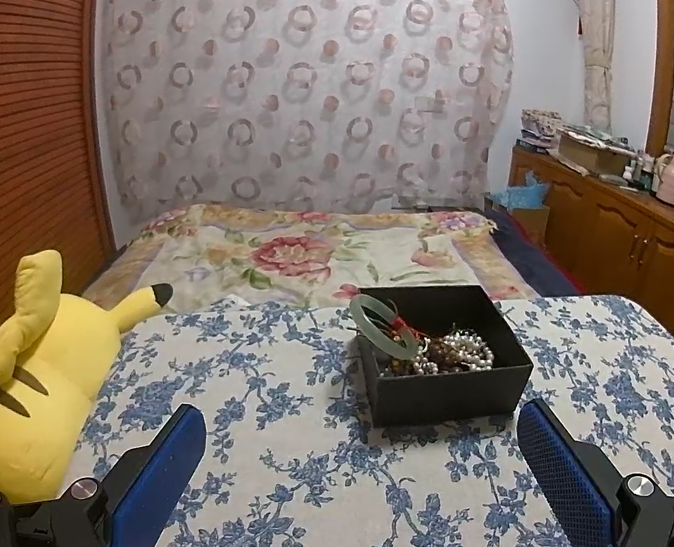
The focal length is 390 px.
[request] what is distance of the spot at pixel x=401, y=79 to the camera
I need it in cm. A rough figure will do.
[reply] 194 cm
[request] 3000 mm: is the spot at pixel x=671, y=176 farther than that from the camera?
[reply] No
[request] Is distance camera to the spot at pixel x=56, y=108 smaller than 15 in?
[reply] No
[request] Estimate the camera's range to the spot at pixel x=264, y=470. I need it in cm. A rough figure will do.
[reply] 26 cm
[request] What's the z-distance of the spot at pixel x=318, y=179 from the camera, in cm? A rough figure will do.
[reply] 215 cm
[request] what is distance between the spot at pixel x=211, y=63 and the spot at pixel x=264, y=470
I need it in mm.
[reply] 2082 mm
